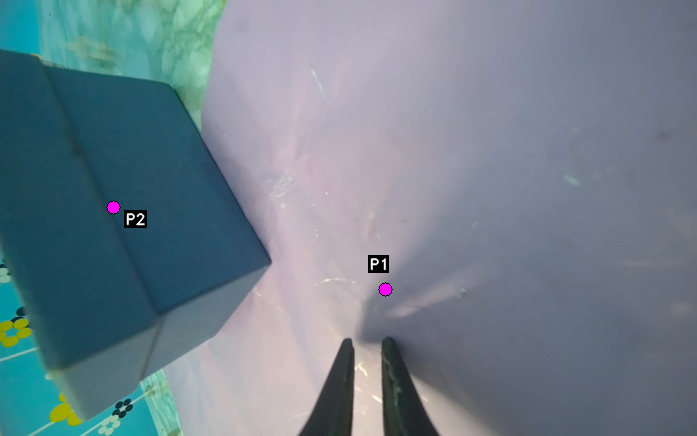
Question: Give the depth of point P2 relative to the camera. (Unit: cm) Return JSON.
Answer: {"result_cm": 9.8}

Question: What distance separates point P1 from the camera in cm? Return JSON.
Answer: {"result_cm": 9.1}

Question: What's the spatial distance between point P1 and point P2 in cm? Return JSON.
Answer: {"result_cm": 11.3}

